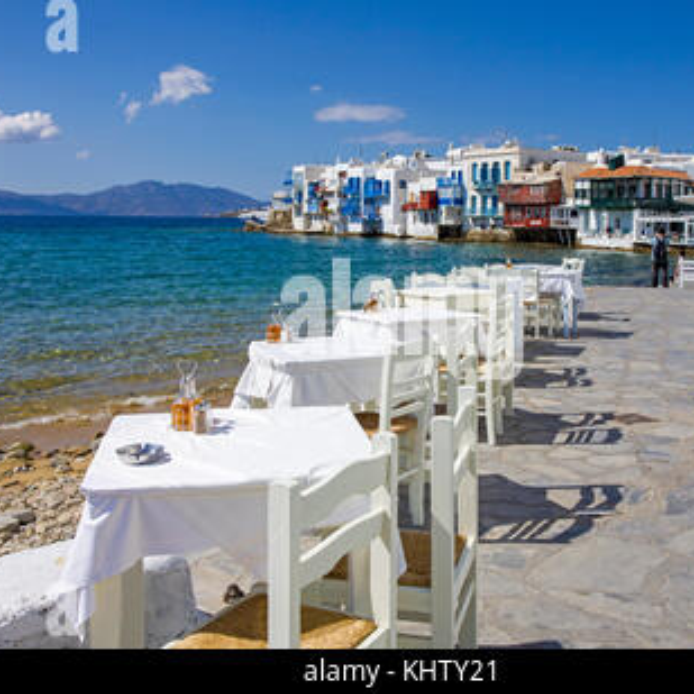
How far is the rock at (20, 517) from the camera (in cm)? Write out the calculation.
Edge pixels: (10, 517), (35, 511)
True size ≈ 17.2 cm
Size in the image = √((35 - 10)² + (517 - 511)²) = 26 px
Focal length ≈ 880 px
Distance from the camera = focal length · true size / size in the image = 880 · 17.2 / 26 = 582.2 cm
